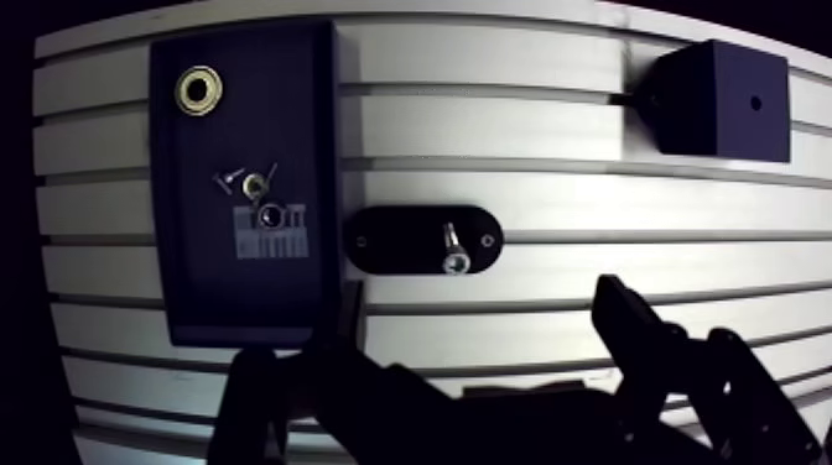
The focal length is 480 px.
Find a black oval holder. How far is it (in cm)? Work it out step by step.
Location: (384, 241)
Edge pixels: (343, 239), (504, 239)
Size in pixels = 504 - 343 = 161 px
Physical size ≈ 10.6 cm
Distance from the camera = focal length · physical size / size in pixels = 480 · 10.6 / 161 = 31.6 cm
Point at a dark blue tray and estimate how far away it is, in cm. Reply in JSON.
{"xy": [297, 149], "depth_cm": 30.3}
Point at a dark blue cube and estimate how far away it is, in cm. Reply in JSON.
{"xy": [712, 92], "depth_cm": 23.6}
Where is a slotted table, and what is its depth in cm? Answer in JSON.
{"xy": [557, 161], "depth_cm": 31.7}
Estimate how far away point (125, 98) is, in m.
0.301
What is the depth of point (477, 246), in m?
0.308
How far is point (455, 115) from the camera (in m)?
0.306
